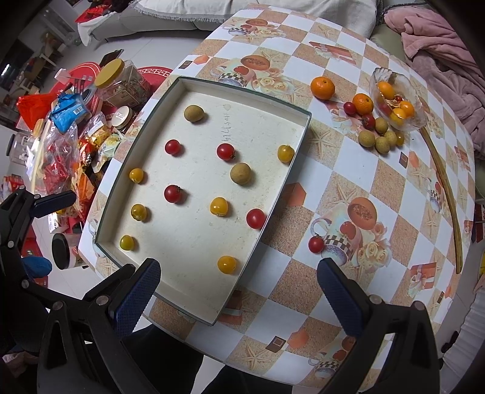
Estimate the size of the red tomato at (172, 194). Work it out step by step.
Physical size ≈ 2.4 cm
Edge pixels: (170, 203), (176, 185)
Size in pixels = √((176 - 170)² + (203 - 185)²) = 19 px
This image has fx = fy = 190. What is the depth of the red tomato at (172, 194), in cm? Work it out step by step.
Distance from the camera = focal length · physical size / size in pixels = 190 · 2.4 / 19 = 24.0 cm
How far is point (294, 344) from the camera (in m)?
0.204
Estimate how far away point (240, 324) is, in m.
0.217
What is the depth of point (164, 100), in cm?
23.4
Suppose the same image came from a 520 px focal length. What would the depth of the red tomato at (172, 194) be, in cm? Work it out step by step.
Distance from the camera = focal length · physical size / size in pixels = 520 · 2.4 / 19 = 65.7 cm
